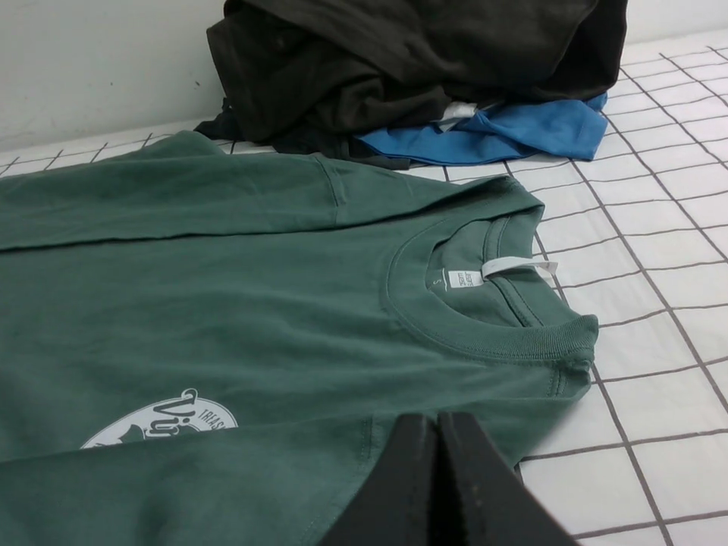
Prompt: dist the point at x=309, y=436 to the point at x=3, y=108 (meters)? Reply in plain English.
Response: The estimated distance from the point at x=3, y=108 to the point at x=309, y=436 is 0.602 meters.

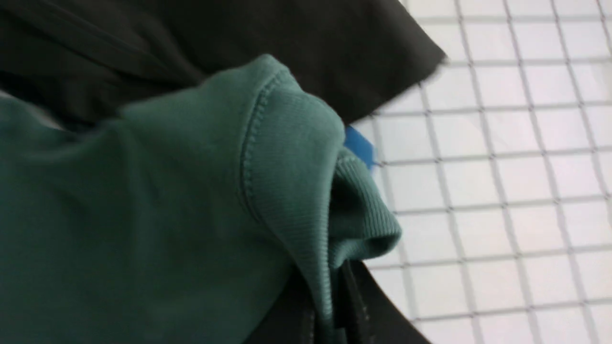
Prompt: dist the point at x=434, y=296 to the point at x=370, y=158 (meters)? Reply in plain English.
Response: The estimated distance from the point at x=370, y=158 to the point at x=434, y=296 is 0.117 meters.

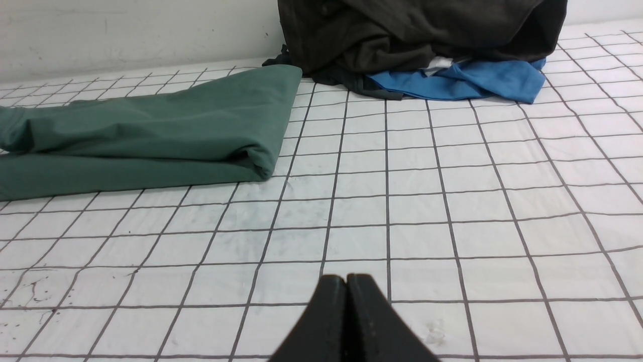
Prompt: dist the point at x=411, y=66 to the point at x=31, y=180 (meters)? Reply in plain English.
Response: The estimated distance from the point at x=31, y=180 to the point at x=411, y=66 is 0.433 meters.

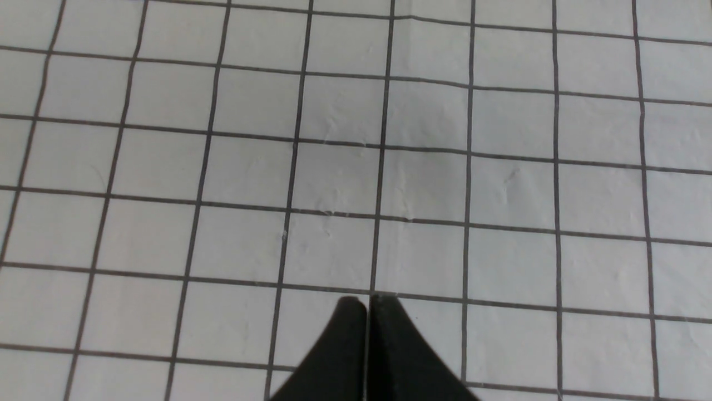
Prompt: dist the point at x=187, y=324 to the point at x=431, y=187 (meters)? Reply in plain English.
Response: The estimated distance from the point at x=431, y=187 to the point at x=187, y=324 is 0.146 meters.

